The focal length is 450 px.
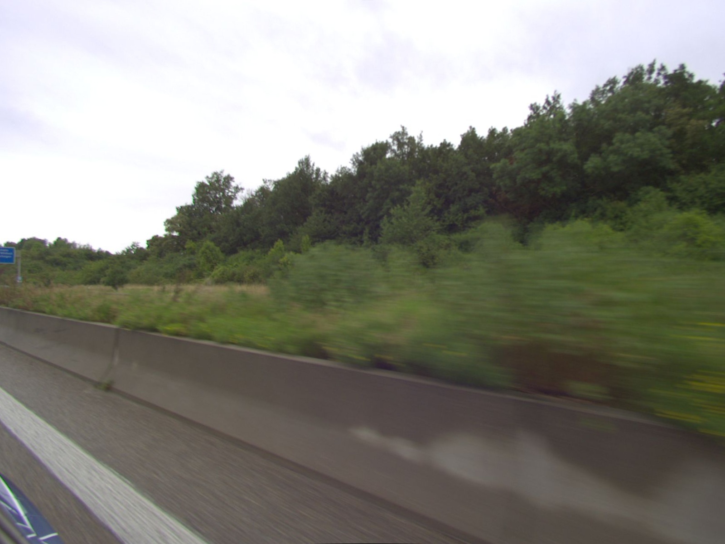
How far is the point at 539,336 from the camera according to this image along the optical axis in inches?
107

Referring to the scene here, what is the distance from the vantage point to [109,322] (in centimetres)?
774

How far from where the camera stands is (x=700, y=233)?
23.0 m

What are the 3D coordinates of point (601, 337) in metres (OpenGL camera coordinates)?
(1.22, -0.33, -2.28)

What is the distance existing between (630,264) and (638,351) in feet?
88.2

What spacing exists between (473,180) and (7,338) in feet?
139

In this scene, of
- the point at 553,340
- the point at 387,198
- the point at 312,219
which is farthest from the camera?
the point at 312,219

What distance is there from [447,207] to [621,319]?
175 ft

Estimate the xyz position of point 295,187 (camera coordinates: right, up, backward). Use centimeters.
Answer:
(-970, 1194, -6590)

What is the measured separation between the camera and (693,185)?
33630mm

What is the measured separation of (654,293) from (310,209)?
53991 millimetres

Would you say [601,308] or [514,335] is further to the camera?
[514,335]

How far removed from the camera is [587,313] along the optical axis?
226 cm

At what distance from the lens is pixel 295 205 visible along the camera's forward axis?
218 feet

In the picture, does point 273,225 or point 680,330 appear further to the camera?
point 273,225

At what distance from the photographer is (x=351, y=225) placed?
2120 inches

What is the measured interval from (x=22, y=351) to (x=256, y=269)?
143ft

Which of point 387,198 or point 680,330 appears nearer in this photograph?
point 680,330

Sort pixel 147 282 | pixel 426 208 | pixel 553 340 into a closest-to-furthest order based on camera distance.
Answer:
pixel 553 340, pixel 426 208, pixel 147 282

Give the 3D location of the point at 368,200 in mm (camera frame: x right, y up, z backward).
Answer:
(668, 7886, -50936)

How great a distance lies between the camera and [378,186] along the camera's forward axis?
49936mm

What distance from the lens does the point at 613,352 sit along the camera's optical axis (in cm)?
231

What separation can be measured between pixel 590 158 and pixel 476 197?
45854mm
